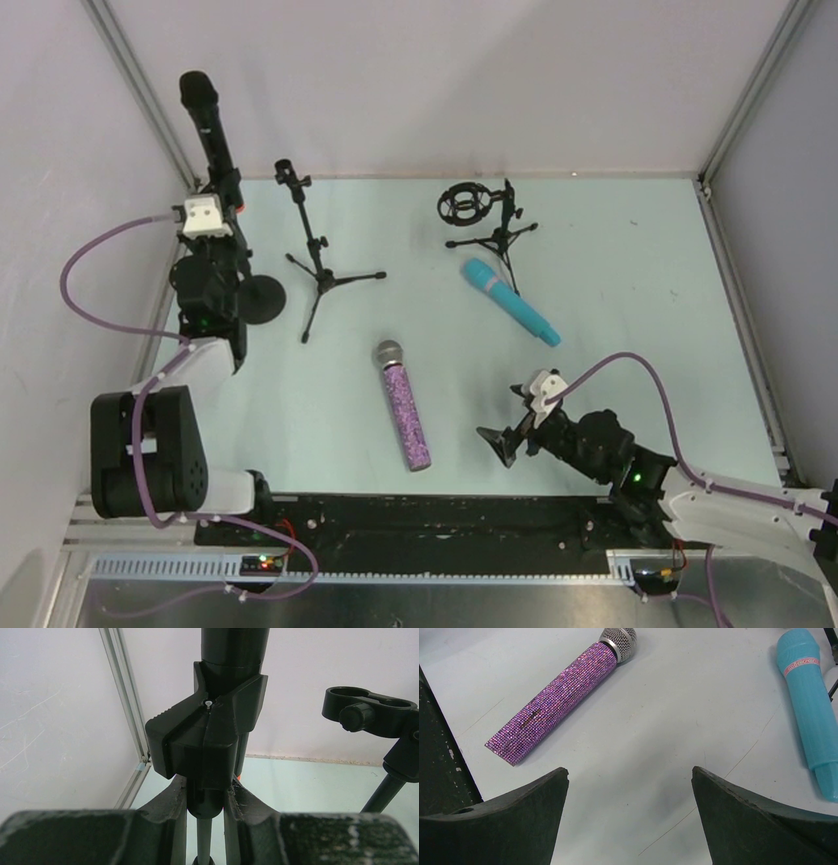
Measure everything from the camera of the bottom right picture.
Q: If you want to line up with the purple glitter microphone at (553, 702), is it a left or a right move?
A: Left.
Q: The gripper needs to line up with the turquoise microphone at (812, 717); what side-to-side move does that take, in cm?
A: 20.6 centimeters to the right.
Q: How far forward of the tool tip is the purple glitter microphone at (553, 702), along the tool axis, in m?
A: 0.106 meters.
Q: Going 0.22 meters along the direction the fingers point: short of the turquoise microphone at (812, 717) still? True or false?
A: False.
